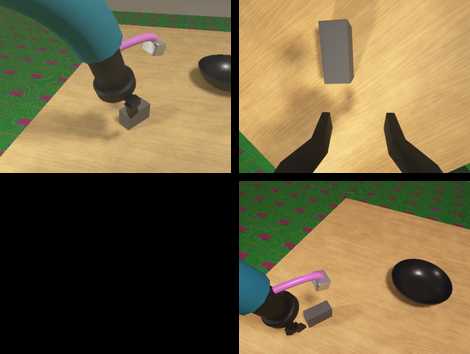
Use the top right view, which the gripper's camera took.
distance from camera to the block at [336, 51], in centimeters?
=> 15.0 centimeters
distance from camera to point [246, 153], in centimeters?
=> 143.9 centimeters
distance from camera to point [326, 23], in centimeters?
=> 14.4 centimeters
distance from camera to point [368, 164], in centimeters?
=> 23.6 centimeters
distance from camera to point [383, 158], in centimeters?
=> 23.0 centimeters
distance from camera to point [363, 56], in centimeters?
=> 19.1 centimeters
